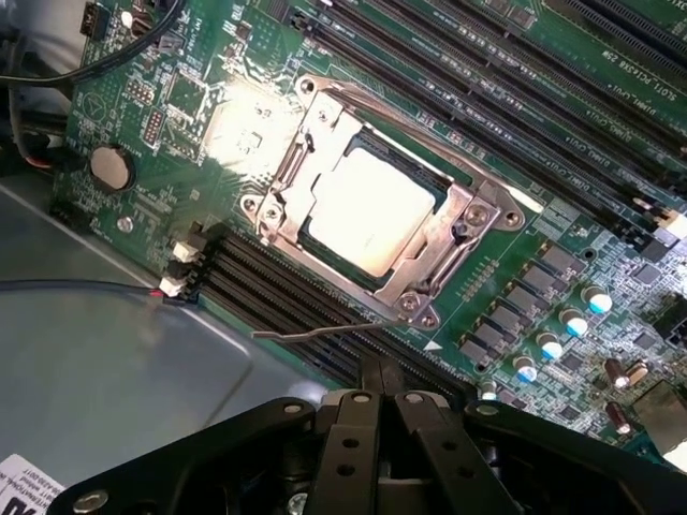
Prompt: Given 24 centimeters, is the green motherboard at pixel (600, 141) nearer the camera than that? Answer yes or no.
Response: Yes

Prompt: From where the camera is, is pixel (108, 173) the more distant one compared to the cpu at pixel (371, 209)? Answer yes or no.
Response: Yes

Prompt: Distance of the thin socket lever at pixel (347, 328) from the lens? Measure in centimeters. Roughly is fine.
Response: 18 centimeters

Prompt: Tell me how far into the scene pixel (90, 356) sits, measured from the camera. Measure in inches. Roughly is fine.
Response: 6 inches

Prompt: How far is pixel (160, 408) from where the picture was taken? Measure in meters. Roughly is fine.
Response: 0.16 meters

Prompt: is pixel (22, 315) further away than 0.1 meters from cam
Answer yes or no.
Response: Yes

